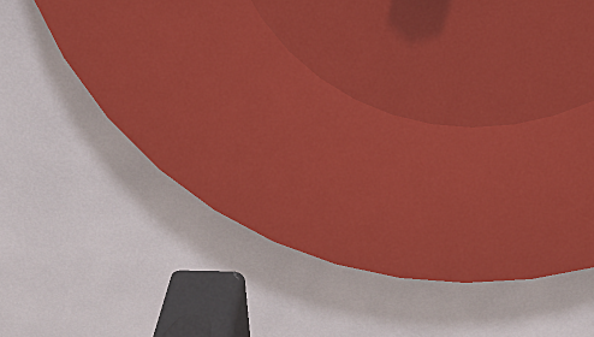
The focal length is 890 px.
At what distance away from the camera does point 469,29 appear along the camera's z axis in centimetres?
25.2

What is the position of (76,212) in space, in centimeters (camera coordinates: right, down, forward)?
(-7.4, 1.5, 30.6)

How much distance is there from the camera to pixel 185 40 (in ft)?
0.836

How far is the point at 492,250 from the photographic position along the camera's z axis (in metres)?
0.283

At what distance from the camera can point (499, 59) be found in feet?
0.841

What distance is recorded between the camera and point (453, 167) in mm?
274

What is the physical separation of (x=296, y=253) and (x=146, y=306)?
62 millimetres

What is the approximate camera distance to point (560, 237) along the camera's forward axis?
0.914 feet

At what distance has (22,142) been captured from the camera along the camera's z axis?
29.2 centimetres

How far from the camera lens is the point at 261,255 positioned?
0.310 m

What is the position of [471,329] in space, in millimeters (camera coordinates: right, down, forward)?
(64, 59, 322)

